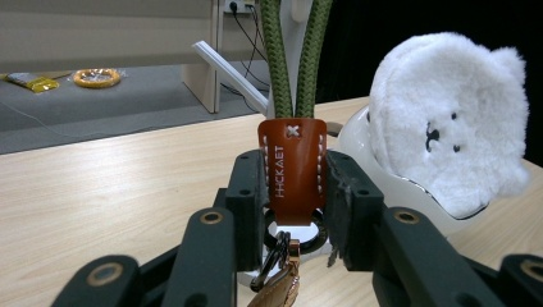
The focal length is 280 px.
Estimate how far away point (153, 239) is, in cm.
22.9
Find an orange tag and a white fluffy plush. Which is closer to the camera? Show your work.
Orange tag: pixel (291, 137), depth ≈ 9.6 cm
White fluffy plush: pixel (447, 87), depth ≈ 21.3 cm
Depths: 9.6 < 21.3
Closer: orange tag
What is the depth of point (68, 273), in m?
0.197
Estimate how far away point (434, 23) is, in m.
0.873
